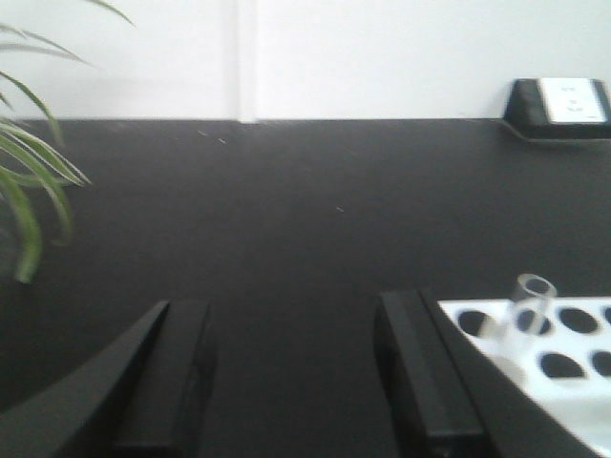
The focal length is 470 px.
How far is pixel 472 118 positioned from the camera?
798 millimetres

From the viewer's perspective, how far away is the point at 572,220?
54.1 cm

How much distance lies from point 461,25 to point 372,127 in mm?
198

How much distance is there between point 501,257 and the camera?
480 millimetres

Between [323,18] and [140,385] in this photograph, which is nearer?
[140,385]

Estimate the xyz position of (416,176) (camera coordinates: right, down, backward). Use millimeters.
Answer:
(160, -44, -620)

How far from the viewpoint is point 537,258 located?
480 mm

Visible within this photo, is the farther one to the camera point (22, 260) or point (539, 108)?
point (539, 108)

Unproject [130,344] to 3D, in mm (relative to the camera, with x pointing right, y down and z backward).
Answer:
(-32, 27, -93)

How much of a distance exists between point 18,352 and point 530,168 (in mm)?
627

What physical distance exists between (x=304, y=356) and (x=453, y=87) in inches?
22.46

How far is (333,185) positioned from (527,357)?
36.2 centimetres

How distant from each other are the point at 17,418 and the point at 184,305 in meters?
0.05

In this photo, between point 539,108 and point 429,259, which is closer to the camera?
point 429,259

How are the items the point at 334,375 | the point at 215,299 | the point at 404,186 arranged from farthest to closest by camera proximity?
the point at 404,186
the point at 215,299
the point at 334,375

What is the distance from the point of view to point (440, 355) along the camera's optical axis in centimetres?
9.3

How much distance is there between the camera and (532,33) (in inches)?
28.87

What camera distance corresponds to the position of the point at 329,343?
37.6 centimetres

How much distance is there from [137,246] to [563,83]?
693mm

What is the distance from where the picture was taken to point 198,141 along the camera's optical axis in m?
0.69

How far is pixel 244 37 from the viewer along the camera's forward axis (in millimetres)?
694

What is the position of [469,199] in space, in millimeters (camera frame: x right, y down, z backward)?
(211, -12, -574)

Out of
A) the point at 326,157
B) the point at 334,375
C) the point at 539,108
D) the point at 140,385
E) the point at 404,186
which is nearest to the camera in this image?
the point at 140,385
